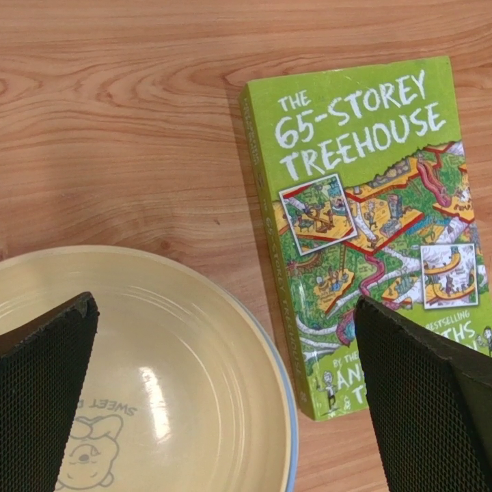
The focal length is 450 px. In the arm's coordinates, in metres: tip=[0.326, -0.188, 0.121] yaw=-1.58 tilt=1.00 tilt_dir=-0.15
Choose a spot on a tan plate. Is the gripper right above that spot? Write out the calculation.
Tan plate: pixel (182, 428)
Going straight down, the gripper lands at: (189, 303)
Gap right in the picture ≈ 0.000 m
Gap up in the picture ≈ -0.069 m
Picture right, in the arm's axes = (cos(yaw), sin(yaw)) = (cos(-1.58), sin(-1.58)) = (-0.009, -1.000)
Picture up, in the arm's axes = (-sin(yaw), cos(yaw)) = (1.000, -0.009)
Move = gap right · picture right + gap up · picture up = 0.000 · (-0.009, -1.000) + (-0.069) · (1.000, -0.009) = (-0.069, 0.001) m
Goal = tip + move = (0.326, -0.188) + (-0.069, 0.001) = (0.257, -0.187) m
Length of the move = √((-0.069)² + 0.001²) = 0.069 m
Lined up (within 0.02 m)? 0.069 ≥ 0.02, so no
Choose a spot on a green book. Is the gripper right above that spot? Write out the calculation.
Green book: pixel (354, 142)
Going straight down, the gripper lands at: (189, 303)
Gap right in the picture ≈ 0.096 m
Gap up in the picture ≈ 0.094 m
Picture right, in the arm's axes = (cos(yaw), sin(yaw)) = (cos(-1.58), sin(-1.58)) = (-0.009, -1.000)
Picture up, in the arm's axes = (-sin(yaw), cos(yaw)) = (1.000, -0.009)
Move = gap right · picture right + gap up · picture up = 0.096 · (-0.009, -1.000) + 0.094 · (1.000, -0.009) = (0.093, -0.097) m
Goal = tip + move = (0.326, -0.188) + (0.093, -0.097) = (0.419, -0.285) m
Length of the move = √(0.093² + (-0.097)²) = 0.134 m
Lined up (within 0.02 m)? 0.134 ≥ 0.02, so no
